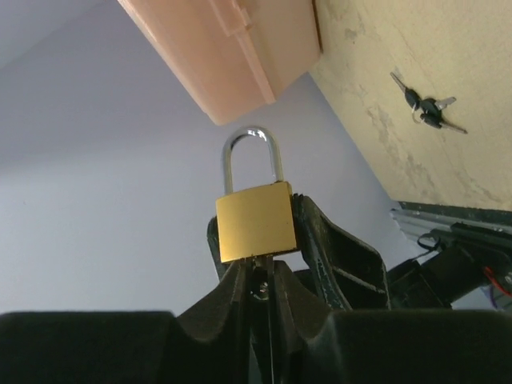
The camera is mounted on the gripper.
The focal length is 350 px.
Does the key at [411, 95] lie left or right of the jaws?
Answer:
Right
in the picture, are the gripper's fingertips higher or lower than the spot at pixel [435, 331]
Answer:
Higher
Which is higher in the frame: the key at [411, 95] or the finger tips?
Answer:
The key at [411, 95]
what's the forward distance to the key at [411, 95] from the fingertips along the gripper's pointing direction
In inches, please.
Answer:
10.0in
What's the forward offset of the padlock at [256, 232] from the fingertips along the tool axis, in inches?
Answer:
0.4in
